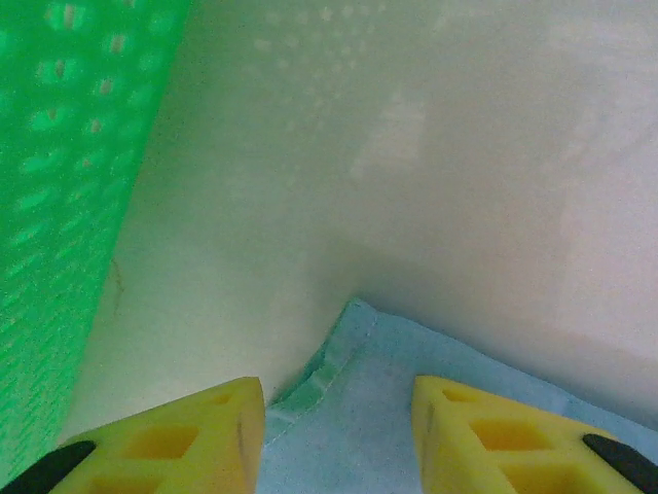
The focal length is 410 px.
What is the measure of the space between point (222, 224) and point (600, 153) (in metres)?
0.089

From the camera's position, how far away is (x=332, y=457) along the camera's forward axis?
0.378ft

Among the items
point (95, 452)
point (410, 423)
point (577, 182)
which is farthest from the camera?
point (410, 423)

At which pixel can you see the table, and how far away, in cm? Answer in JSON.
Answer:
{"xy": [432, 154], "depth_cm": 8.8}

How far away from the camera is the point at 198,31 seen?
9.2 cm

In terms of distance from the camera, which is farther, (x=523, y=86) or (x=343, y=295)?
(x=343, y=295)

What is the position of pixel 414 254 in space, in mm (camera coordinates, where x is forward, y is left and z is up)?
(97, -20, -2)

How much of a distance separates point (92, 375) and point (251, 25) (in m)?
0.135

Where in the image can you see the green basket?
(62, 206)

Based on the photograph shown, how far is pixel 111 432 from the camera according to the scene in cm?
6.7

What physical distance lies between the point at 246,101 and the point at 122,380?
0.112 m

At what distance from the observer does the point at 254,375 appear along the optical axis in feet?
0.414

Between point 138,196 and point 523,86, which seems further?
point 138,196

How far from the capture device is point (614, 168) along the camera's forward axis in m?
0.079

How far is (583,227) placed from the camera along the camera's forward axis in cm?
8.4

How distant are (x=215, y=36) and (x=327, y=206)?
46 millimetres

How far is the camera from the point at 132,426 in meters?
0.069

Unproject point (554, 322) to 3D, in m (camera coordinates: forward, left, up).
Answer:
(0.093, -0.052, -0.018)

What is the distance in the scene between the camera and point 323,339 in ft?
0.372
